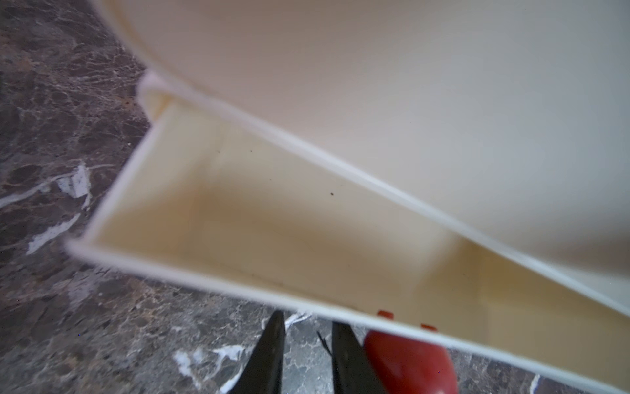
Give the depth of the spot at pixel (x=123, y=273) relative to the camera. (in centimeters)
14.4

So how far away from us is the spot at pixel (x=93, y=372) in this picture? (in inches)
5.1

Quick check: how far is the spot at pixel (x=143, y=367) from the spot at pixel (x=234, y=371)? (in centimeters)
5.5

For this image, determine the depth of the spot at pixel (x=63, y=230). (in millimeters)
139

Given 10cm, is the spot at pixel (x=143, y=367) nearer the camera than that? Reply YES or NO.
NO.

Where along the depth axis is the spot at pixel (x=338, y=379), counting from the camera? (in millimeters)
75

